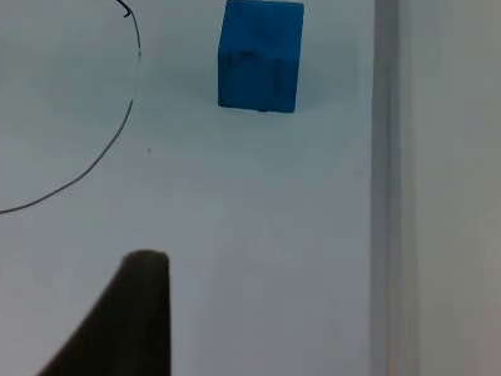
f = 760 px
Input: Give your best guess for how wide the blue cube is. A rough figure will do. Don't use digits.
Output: Two inches.
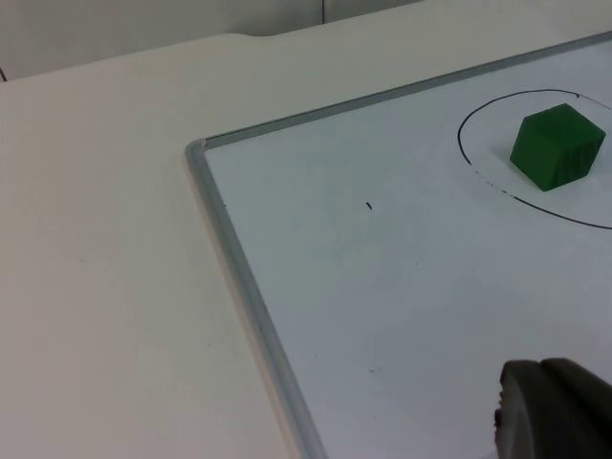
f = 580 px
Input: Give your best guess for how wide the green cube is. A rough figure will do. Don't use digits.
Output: Three inches.
